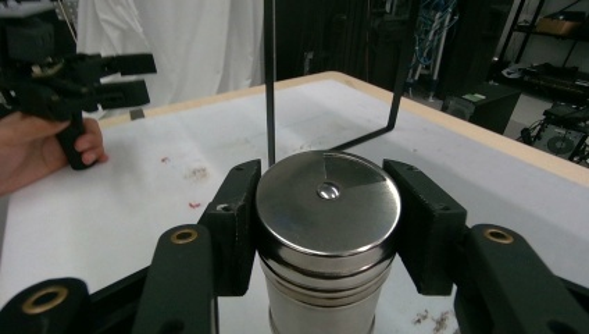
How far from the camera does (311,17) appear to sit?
1.91 m

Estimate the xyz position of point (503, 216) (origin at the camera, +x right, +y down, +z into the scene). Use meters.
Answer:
(0.197, 0.047, 0.282)

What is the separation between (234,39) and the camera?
5.403 feet

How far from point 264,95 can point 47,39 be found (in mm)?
304

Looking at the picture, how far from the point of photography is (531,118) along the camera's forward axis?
2.09 meters

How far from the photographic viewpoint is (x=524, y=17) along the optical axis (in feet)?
8.39

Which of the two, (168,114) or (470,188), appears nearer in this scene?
(470,188)

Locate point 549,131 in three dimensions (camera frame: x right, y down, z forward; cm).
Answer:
(109.0, -14.7, 128.0)

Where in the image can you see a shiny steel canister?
(327, 230)

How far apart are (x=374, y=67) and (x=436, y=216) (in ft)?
6.47

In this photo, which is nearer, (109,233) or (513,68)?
(109,233)

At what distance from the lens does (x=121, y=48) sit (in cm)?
138.9

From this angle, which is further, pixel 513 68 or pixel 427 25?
pixel 513 68

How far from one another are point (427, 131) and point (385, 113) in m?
0.07

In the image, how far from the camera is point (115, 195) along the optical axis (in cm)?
30.2

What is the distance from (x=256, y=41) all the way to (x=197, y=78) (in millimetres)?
390

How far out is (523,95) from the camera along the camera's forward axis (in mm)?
2461

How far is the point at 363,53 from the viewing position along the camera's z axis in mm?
1335
